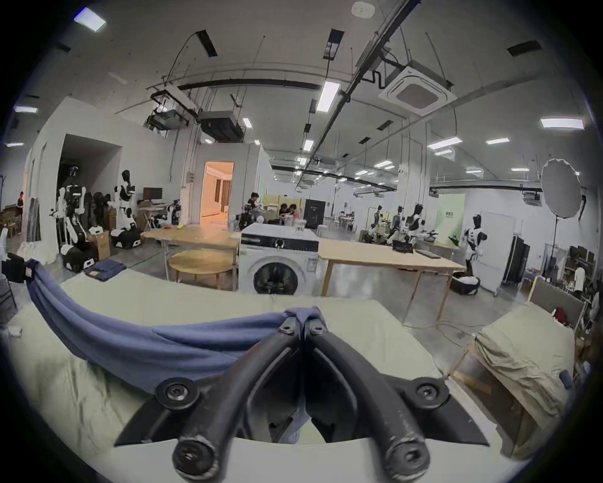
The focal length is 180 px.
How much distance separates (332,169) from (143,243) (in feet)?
25.867

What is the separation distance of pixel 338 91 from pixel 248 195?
4.330 m

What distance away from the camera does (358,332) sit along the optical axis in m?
0.707

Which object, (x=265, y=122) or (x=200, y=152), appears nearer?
(x=200, y=152)

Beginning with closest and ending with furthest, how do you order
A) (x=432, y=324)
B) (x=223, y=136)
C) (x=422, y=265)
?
(x=422, y=265)
(x=432, y=324)
(x=223, y=136)

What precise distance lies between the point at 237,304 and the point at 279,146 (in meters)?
8.524

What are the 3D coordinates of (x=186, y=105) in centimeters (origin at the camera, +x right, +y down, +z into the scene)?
(-291.1, -346.4, 302.4)

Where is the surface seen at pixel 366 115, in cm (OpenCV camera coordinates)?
(257.3, -502.9, 566.2)

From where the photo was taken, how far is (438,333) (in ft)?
4.775

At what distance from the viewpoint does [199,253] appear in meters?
1.840

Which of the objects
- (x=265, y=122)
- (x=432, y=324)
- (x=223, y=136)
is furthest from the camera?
(x=265, y=122)

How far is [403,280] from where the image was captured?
10.237 feet

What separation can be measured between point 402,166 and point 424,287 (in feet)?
16.443

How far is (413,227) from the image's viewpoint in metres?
3.586

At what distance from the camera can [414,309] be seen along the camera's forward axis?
79.28 inches

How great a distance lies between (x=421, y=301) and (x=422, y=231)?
7.032 feet

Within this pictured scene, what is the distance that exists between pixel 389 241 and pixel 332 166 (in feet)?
15.362

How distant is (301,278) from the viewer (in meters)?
1.369

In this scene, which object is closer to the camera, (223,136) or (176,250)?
(176,250)

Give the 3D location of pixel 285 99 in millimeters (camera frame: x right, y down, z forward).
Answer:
(-592, -5344, 5331)

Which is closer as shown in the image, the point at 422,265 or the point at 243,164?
the point at 422,265

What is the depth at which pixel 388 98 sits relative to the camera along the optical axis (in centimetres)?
227.7

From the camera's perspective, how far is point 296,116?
6664 mm
